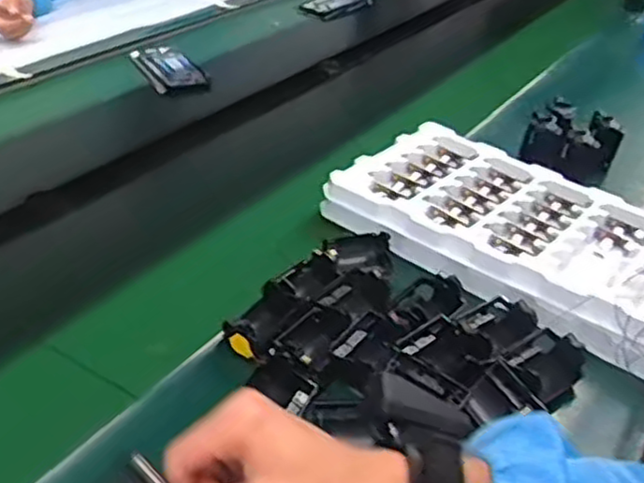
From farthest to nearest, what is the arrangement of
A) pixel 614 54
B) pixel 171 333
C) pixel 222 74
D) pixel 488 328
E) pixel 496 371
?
pixel 222 74 → pixel 614 54 → pixel 171 333 → pixel 488 328 → pixel 496 371

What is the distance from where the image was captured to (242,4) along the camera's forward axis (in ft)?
5.115

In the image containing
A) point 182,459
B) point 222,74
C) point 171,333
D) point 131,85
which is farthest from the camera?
point 222,74

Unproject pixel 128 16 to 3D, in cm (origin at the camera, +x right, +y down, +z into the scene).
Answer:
(-39.4, -45.9, 148.3)

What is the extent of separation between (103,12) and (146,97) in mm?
419

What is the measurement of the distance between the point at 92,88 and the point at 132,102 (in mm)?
71

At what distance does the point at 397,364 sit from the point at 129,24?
1.096 m

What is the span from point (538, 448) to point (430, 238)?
35.5cm

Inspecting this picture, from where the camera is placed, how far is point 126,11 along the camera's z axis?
1499 millimetres

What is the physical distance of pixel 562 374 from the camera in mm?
659

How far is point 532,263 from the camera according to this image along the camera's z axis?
719mm

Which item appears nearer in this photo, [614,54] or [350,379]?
[350,379]

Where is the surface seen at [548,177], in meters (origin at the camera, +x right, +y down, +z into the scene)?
(0.274, -0.077, 0.877)

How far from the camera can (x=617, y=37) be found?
54.78 inches

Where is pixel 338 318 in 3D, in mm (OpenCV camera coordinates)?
(15, 70, 656)

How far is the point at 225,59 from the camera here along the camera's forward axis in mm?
1480

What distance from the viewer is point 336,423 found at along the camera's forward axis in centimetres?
58.8

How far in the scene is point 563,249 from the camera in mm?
745

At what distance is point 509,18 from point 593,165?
0.731 meters

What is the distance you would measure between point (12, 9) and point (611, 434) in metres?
1.160

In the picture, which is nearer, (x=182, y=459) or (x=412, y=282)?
(x=182, y=459)

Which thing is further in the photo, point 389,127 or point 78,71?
point 389,127

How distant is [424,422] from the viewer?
446mm
